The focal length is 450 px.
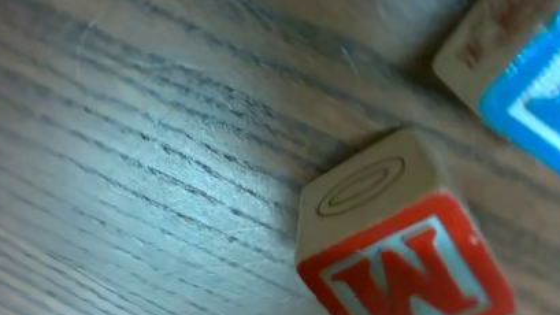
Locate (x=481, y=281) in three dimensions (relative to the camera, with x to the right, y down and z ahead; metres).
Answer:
(0.035, 0.021, 0.076)

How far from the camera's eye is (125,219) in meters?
0.12

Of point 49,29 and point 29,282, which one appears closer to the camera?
point 49,29

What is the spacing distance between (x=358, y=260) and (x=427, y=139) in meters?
0.04

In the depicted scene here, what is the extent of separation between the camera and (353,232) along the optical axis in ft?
0.25

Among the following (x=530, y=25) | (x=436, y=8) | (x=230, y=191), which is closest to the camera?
(x=530, y=25)

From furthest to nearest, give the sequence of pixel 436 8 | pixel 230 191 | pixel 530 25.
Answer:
pixel 230 191 → pixel 436 8 → pixel 530 25

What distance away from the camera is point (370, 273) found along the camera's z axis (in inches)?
3.06

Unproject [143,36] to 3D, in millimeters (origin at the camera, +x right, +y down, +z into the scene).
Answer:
(-29, -26, 95)

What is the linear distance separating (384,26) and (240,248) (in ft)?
0.21

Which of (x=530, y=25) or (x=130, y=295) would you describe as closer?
(x=530, y=25)

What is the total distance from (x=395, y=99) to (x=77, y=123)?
73mm

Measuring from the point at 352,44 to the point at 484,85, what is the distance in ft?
0.11

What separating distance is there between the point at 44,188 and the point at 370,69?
0.283 ft

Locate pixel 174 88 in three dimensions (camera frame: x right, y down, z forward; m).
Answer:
(-0.023, -0.015, 0.099)

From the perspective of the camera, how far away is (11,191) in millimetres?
114

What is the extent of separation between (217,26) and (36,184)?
6.3cm

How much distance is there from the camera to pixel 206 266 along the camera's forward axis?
0.388 ft

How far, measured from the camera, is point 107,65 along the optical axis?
9.9 cm

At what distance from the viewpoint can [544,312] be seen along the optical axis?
11.3cm

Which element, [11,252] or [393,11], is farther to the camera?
[11,252]

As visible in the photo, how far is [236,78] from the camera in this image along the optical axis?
0.10 m

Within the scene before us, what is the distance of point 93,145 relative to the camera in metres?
0.11
